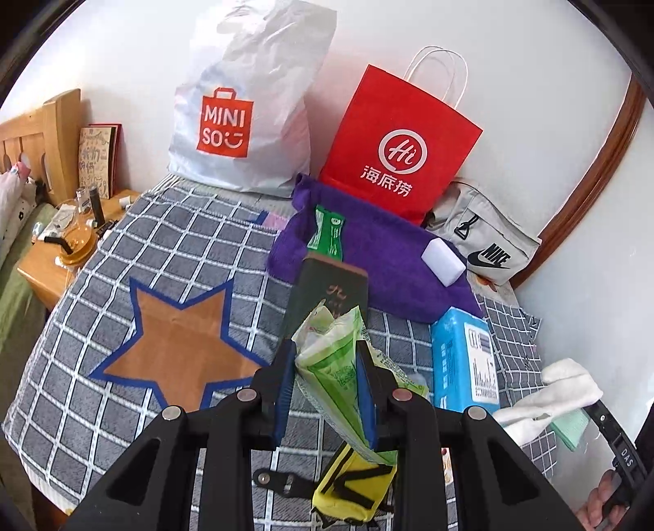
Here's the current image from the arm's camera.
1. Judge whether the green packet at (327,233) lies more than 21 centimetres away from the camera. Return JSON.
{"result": true}
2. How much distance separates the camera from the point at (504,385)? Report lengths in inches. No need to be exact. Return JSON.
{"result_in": 13}
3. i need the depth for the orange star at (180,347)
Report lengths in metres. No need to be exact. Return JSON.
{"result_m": 0.22}
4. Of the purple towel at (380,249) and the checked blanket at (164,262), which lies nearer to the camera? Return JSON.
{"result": "checked blanket"}
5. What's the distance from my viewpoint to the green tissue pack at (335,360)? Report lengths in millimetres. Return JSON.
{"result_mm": 110}
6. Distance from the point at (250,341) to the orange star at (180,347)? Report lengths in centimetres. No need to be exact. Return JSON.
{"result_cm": 7}
